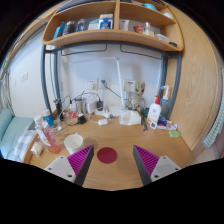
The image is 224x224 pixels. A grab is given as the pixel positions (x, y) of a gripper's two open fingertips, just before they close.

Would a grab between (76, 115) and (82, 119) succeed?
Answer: No

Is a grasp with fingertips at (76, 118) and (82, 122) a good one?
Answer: Yes

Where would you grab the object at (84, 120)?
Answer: [[75, 122], [86, 116]]

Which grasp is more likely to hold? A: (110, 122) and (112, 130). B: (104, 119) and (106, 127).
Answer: B

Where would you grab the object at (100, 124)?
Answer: [[97, 121], [110, 122]]

